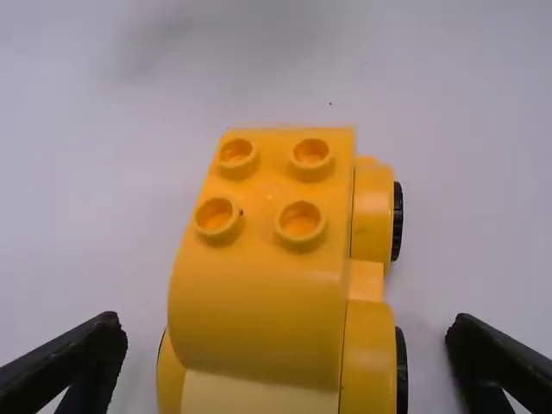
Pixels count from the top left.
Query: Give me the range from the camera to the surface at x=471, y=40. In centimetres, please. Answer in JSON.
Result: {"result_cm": 18.2}
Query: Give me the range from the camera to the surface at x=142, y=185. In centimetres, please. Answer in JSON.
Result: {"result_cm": 15.4}
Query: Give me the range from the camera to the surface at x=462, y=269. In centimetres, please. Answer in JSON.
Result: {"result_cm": 11.3}
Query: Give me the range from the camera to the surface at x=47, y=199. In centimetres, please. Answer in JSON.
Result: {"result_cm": 15.8}
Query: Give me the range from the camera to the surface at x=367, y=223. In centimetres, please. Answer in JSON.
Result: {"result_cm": 8.6}
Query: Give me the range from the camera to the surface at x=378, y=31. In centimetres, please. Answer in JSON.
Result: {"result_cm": 19.9}
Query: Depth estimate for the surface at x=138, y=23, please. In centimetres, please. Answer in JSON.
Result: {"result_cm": 24.8}
